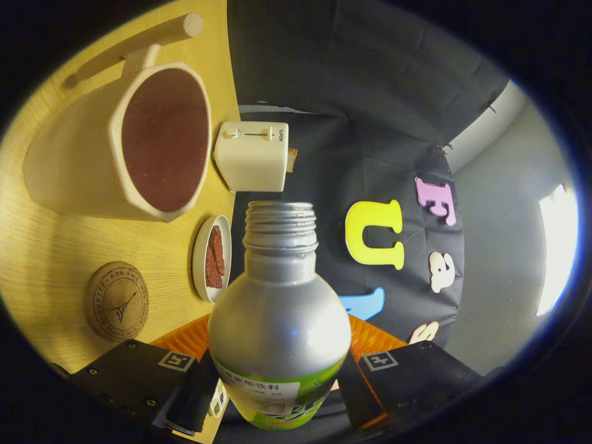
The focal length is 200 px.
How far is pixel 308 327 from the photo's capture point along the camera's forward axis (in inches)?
2.59

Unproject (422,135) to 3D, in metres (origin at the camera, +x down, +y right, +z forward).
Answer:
(-0.669, 0.867, 1.041)

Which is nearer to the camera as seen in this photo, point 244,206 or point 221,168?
point 221,168

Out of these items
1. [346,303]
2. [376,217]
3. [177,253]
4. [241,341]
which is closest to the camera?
[241,341]

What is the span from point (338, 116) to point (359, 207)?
59.8cm

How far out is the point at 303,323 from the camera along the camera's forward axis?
0.066m

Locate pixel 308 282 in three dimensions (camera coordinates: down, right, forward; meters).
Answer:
(0.028, 0.005, 0.080)

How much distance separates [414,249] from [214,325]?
0.964 meters

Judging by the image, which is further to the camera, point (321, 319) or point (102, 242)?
point (102, 242)

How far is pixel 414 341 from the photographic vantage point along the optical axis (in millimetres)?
709

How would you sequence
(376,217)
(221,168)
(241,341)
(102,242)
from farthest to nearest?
(376,217)
(221,168)
(102,242)
(241,341)

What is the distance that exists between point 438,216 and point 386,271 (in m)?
0.526

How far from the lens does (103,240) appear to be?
10.2 centimetres

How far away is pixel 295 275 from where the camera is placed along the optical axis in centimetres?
7.6

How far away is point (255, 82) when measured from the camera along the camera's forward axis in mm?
705

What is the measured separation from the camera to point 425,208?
0.909 metres

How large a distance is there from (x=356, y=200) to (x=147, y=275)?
788 millimetres

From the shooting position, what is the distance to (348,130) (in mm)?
929

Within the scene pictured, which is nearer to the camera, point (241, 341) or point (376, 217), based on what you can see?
point (241, 341)

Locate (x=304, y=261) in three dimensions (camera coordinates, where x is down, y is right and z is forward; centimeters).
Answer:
(1.8, 0.4, 7.8)

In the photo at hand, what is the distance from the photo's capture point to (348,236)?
2.501 ft

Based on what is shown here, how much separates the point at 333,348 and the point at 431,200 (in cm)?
117.0

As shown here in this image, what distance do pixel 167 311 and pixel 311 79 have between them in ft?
3.461
